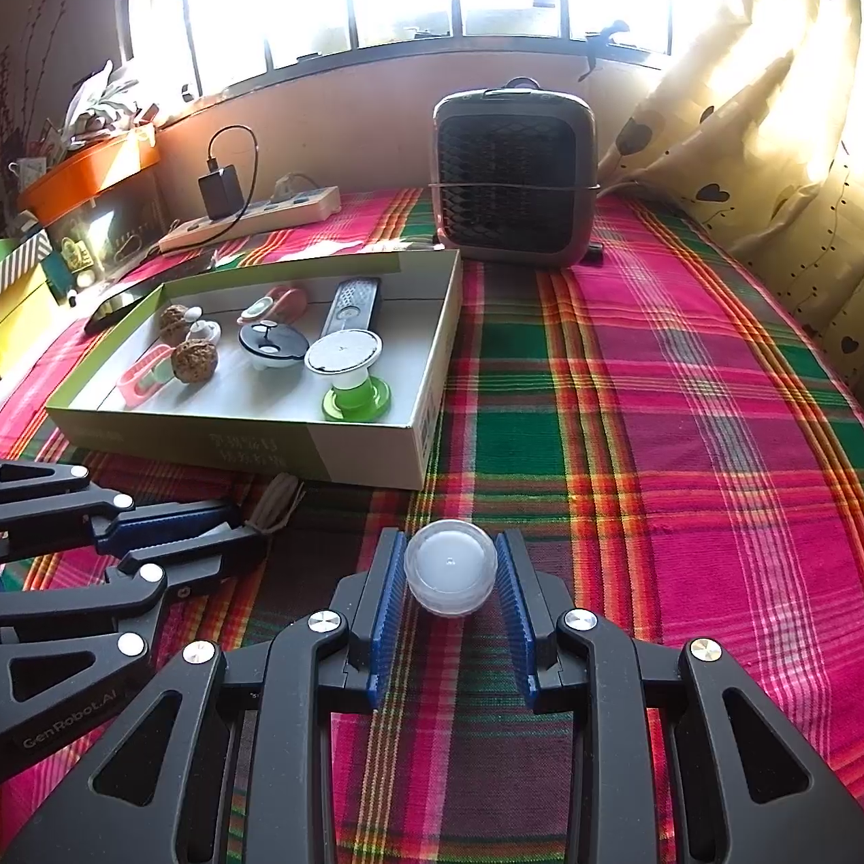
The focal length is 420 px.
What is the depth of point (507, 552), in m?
0.108
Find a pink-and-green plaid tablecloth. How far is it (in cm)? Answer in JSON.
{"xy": [688, 402], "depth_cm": 18.4}
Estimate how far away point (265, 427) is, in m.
0.142
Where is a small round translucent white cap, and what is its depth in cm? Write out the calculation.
Location: (450, 575)
Opposite edges: (451, 519), (451, 617)
Apparent size = 617 - 519 = 98 px
Physical size: about 2.9 cm
Depth = focal length * physical size / apparent size = 420 * 2.9 / 98 = 12.4 cm
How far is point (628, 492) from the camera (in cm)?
15.3
